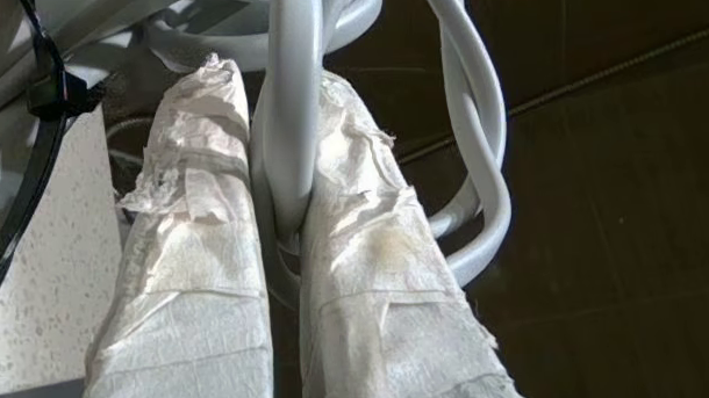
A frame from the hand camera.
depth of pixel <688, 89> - 1.3 m
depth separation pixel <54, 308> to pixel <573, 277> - 0.9 m
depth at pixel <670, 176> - 1.3 m
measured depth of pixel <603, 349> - 1.3 m
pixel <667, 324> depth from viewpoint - 1.2 m
